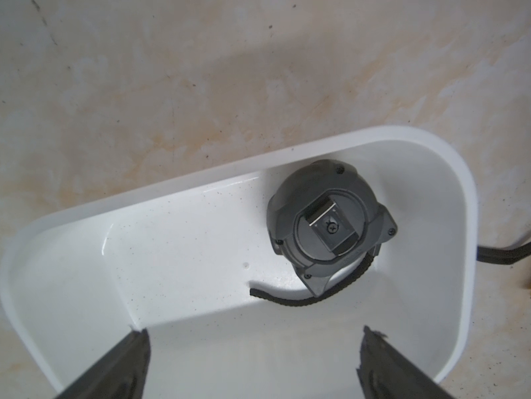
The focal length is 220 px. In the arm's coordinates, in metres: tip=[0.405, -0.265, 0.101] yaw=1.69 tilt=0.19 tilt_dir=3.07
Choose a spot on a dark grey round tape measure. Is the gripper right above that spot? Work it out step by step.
Dark grey round tape measure: at (326, 221)
Where the gripper would land: (241, 248)
Error right in the picture ~ 0.048 m
Error up in the picture ~ 0.033 m
Picture right, in the arm's axes = (cos(yaw), sin(yaw)) = (cos(1.69), sin(1.69)) = (-0.119, 0.993)
Picture up, in the arm's axes = (-sin(yaw), cos(yaw)) = (-0.993, -0.119)
Move = error right * picture right + error up * picture up = 0.048 * (-0.119, 0.993) + 0.033 * (-0.993, -0.119) = (-0.038, 0.044) m
Goal = tip + move = (0.405, -0.265) + (-0.038, 0.044) = (0.367, -0.221) m
Length of the move = sqrt((-0.038)**2 + 0.044**2) = 0.058 m
Lined up (within 0.02 m)? 0.058 >= 0.02, so no
